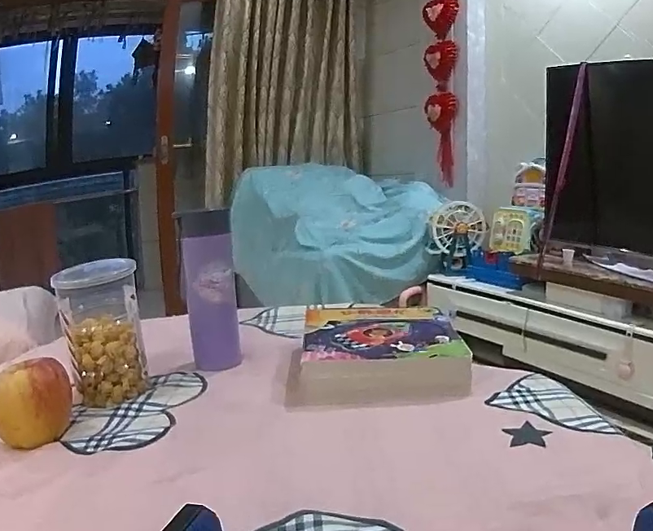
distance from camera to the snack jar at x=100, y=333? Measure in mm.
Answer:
500mm.
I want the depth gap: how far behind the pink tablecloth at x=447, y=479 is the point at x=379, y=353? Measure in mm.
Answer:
162mm.
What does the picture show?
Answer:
A living room seen from over a pink-covered surface that holds an apple, a jar, a purple bottle and a colorful boxlike item.
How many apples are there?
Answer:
One apple
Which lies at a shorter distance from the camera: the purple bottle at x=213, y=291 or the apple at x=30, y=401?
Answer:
The apple.
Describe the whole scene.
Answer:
A pink cloth with plaid shapes and a dark star covers the surface in front, where an apple, a clear jar of yellowish pieces, a purple bottle and a thick item with a colorful top sit. Behind it are a light blue draped cover, patterned curtains and a window with a dim blue sky outside. On the right, toys and a large black screen stand by a low white cabinet, with red heart decorations hanging on the wall.
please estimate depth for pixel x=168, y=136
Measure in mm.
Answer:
2625mm.
